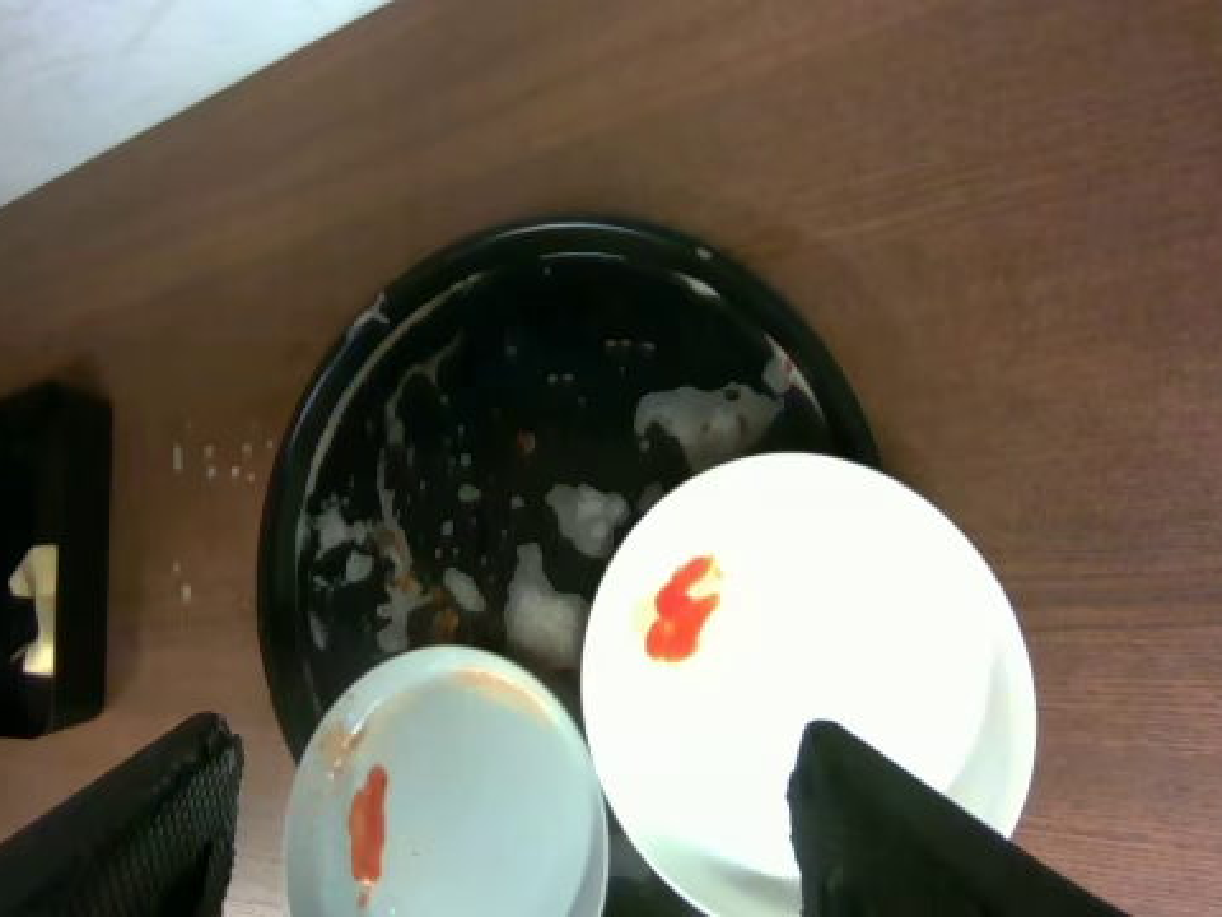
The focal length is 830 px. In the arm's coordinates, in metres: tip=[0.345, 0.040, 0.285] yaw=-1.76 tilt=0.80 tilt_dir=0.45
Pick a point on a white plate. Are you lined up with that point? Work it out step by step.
White plate: pixel (859, 638)
Spot straight below the gripper: (875, 657)
Offset right in the image ~ -0.006 m
Offset up in the image ~ 0.008 m
Image right, in the arm's axes = (cos(yaw), sin(yaw)) = (cos(-1.76), sin(-1.76)) = (-0.188, -0.982)
Image up, in the arm's axes = (-sin(yaw), cos(yaw)) = (0.982, -0.188)
Move = offset right * image right + offset up * image up = -0.006 * (-0.188, -0.982) + 0.008 * (0.982, -0.188) = (0.009, 0.004) m
Target = tip + move = (0.345, 0.040) + (0.009, 0.004) = (0.354, 0.044) m
Length of the move = sqrt(0.009**2 + 0.004**2) = 0.010 m
Lined up (within 0.02 m)? 0.010 < 0.02, so yes
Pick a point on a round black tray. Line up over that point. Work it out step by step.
Round black tray: pixel (571, 314)
Spot straight below the gripper: (875, 657)
Offset right in the image ~ -0.140 m
Offset up in the image ~ 0.174 m
Image right, in the arm's axes = (cos(yaw), sin(yaw)) = (cos(-1.76), sin(-1.76)) = (-0.188, -0.982)
Image up, in the arm's axes = (-sin(yaw), cos(yaw)) = (0.982, -0.188)
Move = offset right * image right + offset up * image up = -0.140 * (-0.188, -0.982) + 0.174 * (0.982, -0.188) = (0.197, 0.105) m
Target = tip + move = (0.345, 0.040) + (0.197, 0.105) = (0.542, 0.145) m
Length of the move = sqrt(0.197**2 + 0.105**2) = 0.223 m
Already lined up (within 0.02 m)? 0.223 >= 0.02, so no
